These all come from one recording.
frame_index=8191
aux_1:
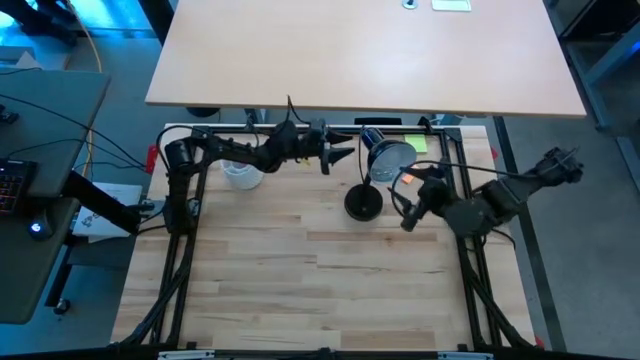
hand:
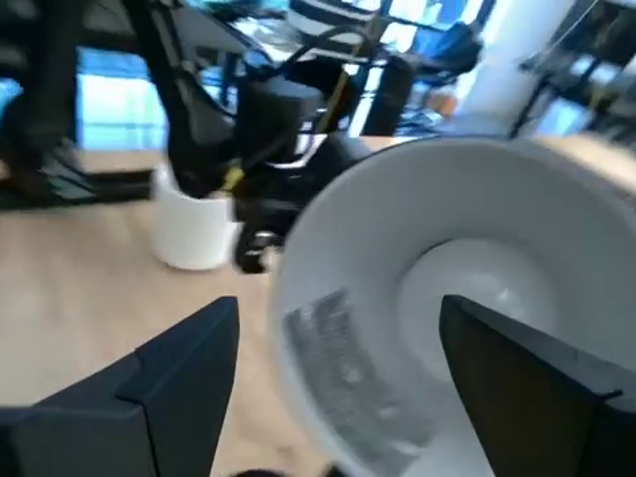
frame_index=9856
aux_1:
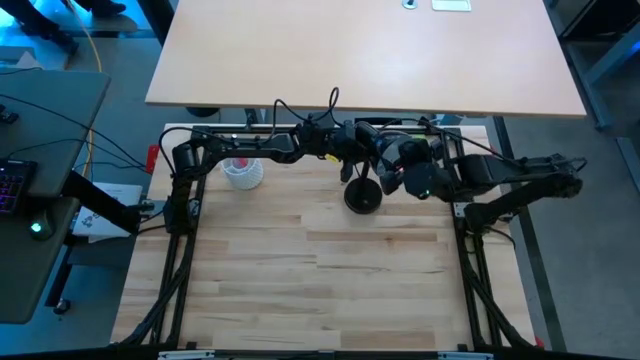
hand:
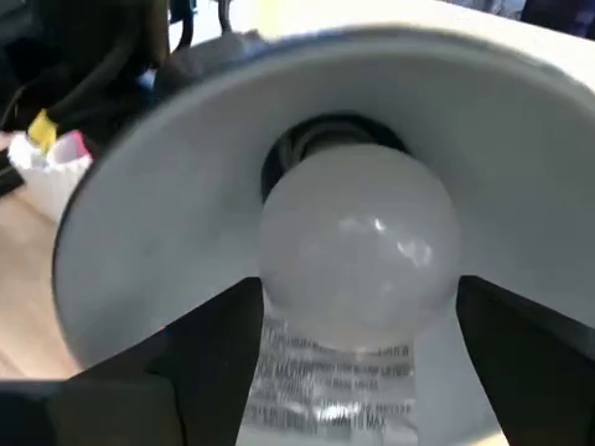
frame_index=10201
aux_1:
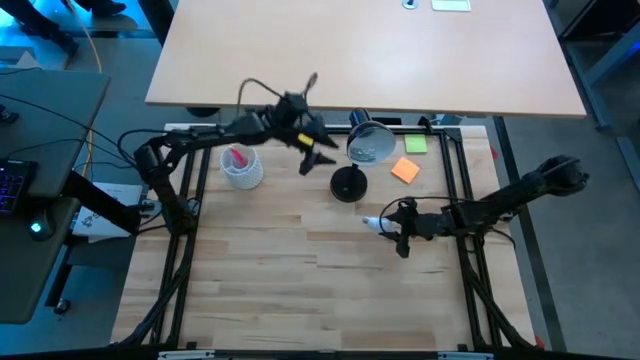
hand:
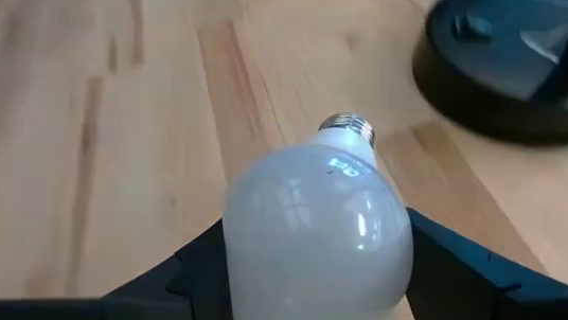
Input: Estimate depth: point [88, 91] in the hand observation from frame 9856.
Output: approx. 8.6 in
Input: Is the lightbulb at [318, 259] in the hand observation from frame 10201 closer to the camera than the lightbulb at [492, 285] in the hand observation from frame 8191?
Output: yes
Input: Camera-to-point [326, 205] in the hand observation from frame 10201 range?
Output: approx. 3.2 in
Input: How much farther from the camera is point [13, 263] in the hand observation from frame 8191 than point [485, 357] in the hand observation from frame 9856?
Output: 18.0 in
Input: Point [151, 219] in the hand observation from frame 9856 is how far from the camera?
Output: approx. 4.7 in
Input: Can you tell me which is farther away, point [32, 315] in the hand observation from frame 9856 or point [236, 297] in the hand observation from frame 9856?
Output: point [32, 315] in the hand observation from frame 9856
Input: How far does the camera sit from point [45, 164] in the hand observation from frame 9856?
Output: approx. 18.9 in
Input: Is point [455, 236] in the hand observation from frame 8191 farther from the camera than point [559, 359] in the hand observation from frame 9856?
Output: yes
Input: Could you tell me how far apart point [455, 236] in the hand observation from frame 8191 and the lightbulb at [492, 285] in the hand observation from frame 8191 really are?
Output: approx. 1.0 in
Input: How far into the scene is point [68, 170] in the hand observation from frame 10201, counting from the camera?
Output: approx. 8.4 in
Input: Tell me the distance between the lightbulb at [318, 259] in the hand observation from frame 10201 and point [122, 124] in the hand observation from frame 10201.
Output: approx. 7.8 in
